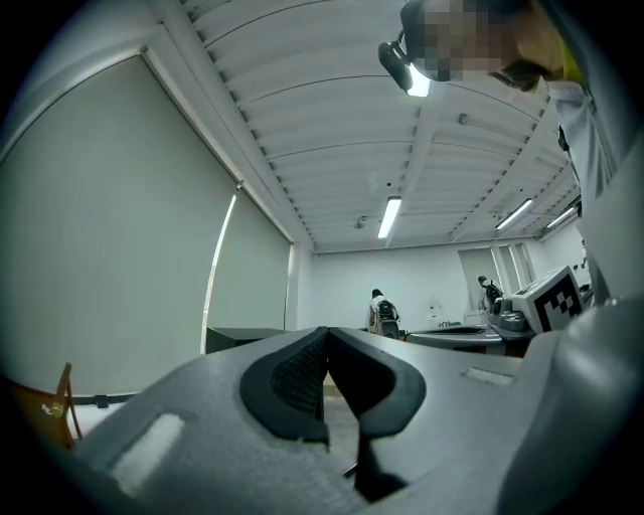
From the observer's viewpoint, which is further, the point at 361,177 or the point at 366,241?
the point at 366,241

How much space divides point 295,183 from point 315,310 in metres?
2.771

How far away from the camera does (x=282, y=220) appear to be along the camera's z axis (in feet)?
8.065

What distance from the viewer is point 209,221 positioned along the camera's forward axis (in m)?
1.201

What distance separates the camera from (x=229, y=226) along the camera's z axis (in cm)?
146.5

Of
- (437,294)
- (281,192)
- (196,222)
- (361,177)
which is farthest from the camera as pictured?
(437,294)

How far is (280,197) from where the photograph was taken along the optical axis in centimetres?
215.3

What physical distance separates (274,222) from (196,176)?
145.5 cm

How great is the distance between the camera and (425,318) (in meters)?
2.967

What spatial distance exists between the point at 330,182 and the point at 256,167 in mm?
1022

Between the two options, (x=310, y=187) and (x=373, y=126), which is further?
(x=310, y=187)

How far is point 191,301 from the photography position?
0.965m

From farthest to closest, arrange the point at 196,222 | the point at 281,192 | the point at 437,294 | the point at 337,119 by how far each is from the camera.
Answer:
the point at 437,294 → the point at 281,192 → the point at 337,119 → the point at 196,222

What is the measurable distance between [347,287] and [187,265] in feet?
10.423

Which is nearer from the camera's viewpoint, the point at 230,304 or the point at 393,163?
the point at 230,304

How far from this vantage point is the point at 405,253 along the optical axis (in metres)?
3.632

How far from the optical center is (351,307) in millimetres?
3387

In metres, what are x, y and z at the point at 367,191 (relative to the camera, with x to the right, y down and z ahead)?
(0.685, -0.986, 2.207)

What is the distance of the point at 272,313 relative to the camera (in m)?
2.213

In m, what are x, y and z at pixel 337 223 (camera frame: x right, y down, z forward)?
(0.287, -0.641, 3.065)

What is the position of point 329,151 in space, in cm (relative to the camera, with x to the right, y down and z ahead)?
(7.0, -122.4, 158.6)

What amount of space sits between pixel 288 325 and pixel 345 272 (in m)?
1.869

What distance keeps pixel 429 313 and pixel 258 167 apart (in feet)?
13.995
